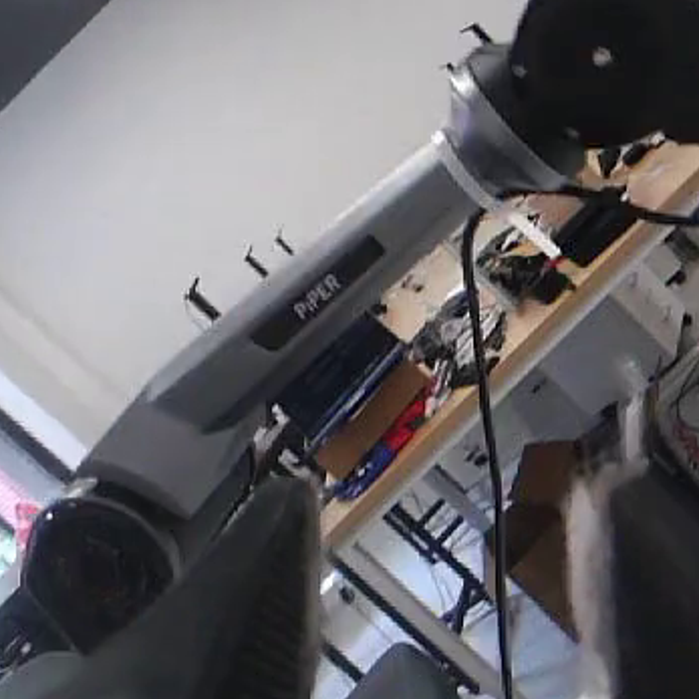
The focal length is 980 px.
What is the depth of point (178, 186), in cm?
477.4
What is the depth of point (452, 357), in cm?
213.6
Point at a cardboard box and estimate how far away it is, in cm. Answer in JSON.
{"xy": [548, 466], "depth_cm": 231.2}
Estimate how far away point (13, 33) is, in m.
4.44
